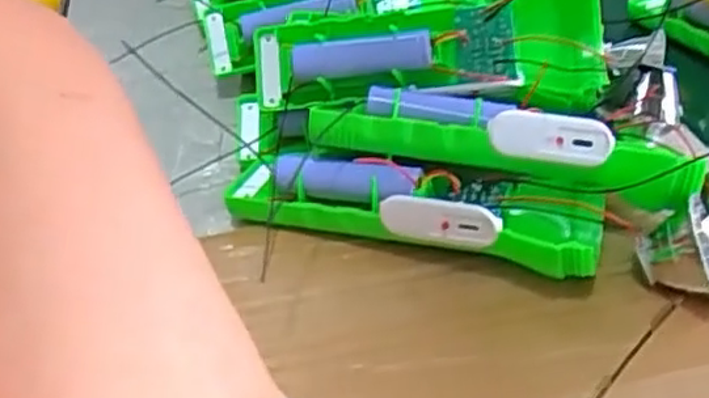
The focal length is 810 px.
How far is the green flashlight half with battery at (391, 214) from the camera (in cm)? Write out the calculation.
Opposite edges: (235, 180), (601, 240)
Physical size ≈ 16.1 cm
Size in the image = sqrt((601 - 235)^2 + (240 - 180)^2) = 371 px
Distance = focal length * physical size / size in the image = 810 * 16.1 / 371 = 35.2 cm
